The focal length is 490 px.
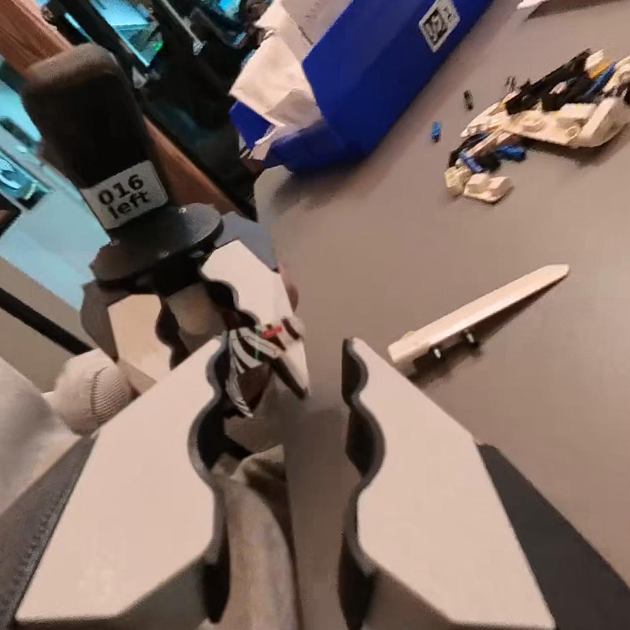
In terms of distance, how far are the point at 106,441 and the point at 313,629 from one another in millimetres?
148

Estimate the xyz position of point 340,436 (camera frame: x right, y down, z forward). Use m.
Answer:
(0.012, 0.068, 0.257)

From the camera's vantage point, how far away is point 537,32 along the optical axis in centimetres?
41.5

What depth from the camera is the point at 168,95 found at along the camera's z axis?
7.036ft

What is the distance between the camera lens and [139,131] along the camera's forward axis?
24.2 cm

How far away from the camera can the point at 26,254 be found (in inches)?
161.82

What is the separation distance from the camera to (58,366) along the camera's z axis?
4040 mm

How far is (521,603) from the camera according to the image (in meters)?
0.062

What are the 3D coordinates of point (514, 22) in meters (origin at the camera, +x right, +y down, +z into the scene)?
(0.163, -0.238, 0.460)

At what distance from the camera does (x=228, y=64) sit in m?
3.502

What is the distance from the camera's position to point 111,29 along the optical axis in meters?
0.733

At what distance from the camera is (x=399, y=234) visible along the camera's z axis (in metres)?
0.357

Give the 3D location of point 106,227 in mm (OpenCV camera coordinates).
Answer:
(-116, -45, 270)
